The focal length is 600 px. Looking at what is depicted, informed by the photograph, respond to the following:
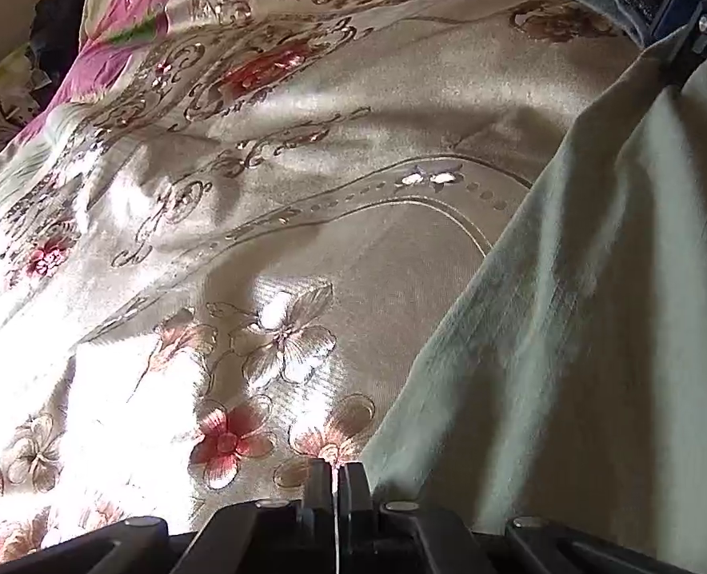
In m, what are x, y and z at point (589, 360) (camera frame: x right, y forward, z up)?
(0.068, 0.161, -0.020)

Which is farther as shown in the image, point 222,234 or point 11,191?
point 11,191

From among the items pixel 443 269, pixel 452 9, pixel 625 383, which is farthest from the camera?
pixel 452 9

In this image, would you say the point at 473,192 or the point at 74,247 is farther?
the point at 74,247

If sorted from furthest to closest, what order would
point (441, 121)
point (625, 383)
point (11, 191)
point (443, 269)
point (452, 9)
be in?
1. point (11, 191)
2. point (452, 9)
3. point (441, 121)
4. point (443, 269)
5. point (625, 383)

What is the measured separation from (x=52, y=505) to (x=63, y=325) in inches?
6.11

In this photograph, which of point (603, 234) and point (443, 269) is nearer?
point (603, 234)

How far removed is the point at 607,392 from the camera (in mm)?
154

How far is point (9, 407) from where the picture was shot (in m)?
0.320

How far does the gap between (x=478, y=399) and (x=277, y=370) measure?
0.315ft

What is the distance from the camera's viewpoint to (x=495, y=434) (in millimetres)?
158

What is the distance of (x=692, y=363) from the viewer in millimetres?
150

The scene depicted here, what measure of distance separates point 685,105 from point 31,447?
0.361 meters

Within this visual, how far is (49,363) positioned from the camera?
0.334m

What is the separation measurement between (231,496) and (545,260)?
0.446ft

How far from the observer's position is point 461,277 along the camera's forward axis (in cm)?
21.9

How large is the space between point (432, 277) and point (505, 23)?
22.8cm

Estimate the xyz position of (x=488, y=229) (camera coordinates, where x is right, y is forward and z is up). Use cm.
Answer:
(5.2, 22.6, 2.2)

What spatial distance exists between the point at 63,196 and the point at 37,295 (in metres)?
0.164

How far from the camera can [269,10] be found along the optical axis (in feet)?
2.065

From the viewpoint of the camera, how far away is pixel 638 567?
0.238 ft

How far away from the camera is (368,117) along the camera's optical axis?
37.2 centimetres

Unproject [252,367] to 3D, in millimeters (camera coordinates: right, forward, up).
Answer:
(-42, 244, -33)
